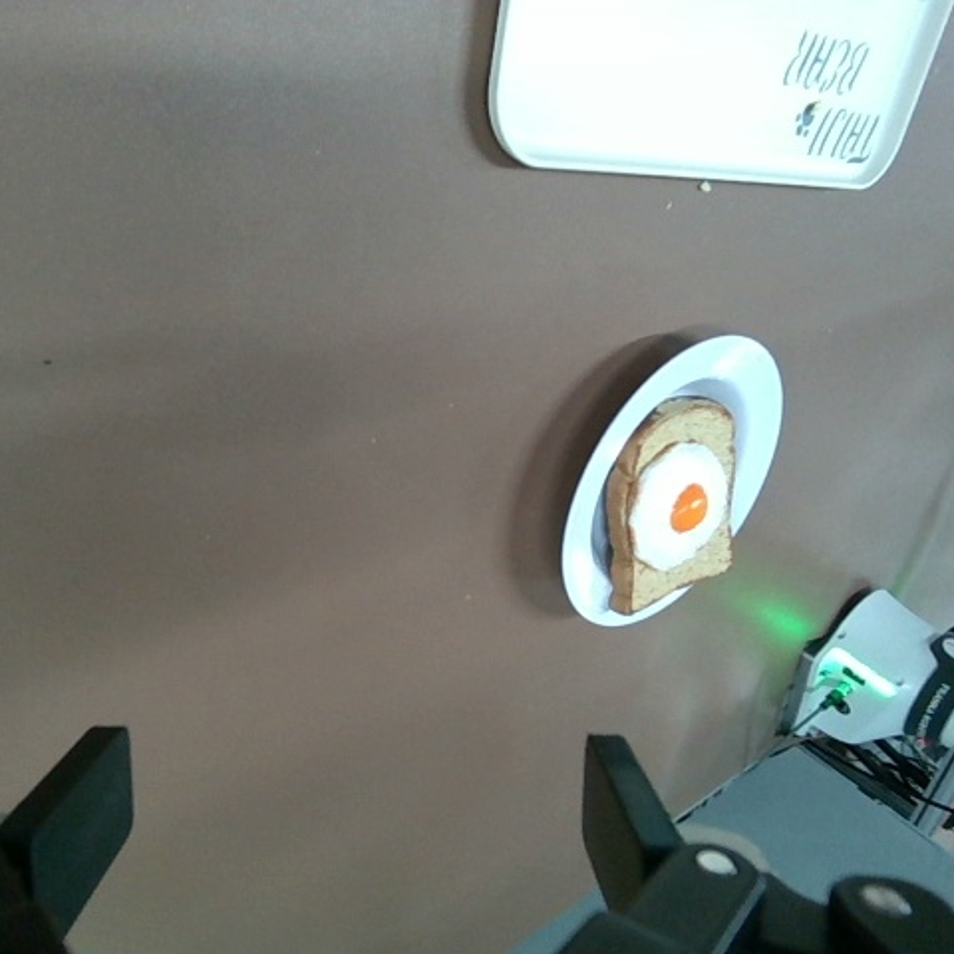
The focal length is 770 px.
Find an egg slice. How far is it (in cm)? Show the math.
Position in the image: (682, 487)
Edge pixels: (634, 552), (717, 458)
Size in the image = √((717 - 634)² + (552 - 458)²) = 125 px
Real size ≈ 8.8 cm
Distance = focal length · real size / size in the image = 770 · 8.8 / 125 = 54.2 cm
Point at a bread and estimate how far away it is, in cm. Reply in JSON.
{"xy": [686, 418], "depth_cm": 51.6}
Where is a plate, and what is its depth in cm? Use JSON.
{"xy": [730, 368], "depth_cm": 51.7}
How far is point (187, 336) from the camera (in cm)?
32.0
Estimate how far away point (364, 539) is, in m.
0.428
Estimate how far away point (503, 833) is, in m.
0.674
